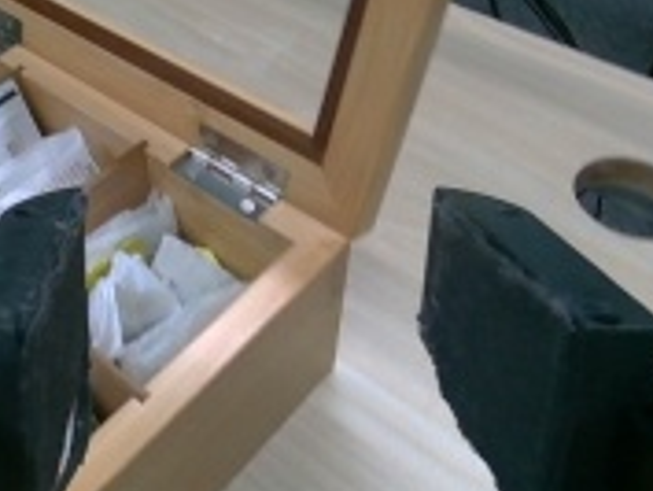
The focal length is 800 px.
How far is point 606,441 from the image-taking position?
0.255 feet

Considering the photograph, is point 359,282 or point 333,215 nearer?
point 333,215

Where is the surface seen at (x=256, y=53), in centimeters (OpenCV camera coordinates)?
(-2.3, -6.3, 26.0)

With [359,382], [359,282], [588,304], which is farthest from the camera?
[359,282]

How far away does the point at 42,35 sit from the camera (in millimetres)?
300

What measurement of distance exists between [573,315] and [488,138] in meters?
0.33

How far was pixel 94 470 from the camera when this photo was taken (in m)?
0.20

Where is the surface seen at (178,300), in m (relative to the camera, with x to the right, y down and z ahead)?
(-0.048, 0.018, 0.259)

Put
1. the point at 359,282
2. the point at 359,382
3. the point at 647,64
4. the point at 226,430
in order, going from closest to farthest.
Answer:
the point at 226,430
the point at 359,382
the point at 359,282
the point at 647,64

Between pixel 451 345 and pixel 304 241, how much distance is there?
155 mm

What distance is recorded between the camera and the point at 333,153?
0.25 meters

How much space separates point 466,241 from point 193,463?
0.554ft

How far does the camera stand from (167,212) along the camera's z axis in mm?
278

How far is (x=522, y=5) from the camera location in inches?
61.74

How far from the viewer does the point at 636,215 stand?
1.229 ft

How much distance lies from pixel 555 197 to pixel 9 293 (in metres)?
0.33

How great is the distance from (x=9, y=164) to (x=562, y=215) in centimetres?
23.4

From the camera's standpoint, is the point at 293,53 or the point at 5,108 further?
the point at 5,108

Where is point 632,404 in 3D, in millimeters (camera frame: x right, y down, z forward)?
(26, 14, 77)

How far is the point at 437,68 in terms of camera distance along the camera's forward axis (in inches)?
16.99

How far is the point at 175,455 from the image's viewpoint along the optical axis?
22.3 centimetres

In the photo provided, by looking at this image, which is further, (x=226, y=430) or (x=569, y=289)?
(x=226, y=430)
